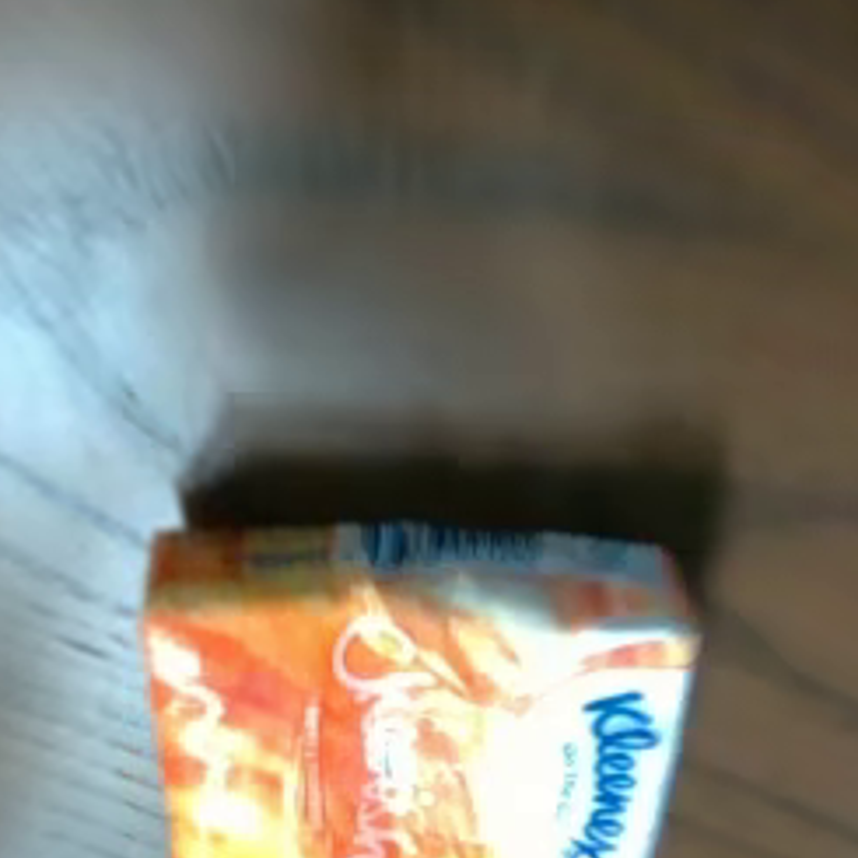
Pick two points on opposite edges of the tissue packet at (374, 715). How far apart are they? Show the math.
Real size ≈ 7.2 cm
Endpoints: (152, 707), (680, 726)
Size in pixels = √((680 − 152)² + (726 − 707)²) = 528 px
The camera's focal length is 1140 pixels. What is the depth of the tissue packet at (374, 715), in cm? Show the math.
Depth = focal length × real size ÷ size in pixels = 1140 × 7.2 ÷ 528 = 15.5 cm
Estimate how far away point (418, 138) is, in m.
0.148
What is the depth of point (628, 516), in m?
0.171
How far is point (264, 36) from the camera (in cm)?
14.4
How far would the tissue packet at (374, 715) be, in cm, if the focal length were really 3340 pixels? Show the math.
Depth = focal length × real size ÷ size in pixels = 3340 × 7.2 ÷ 528 = 45.5 cm
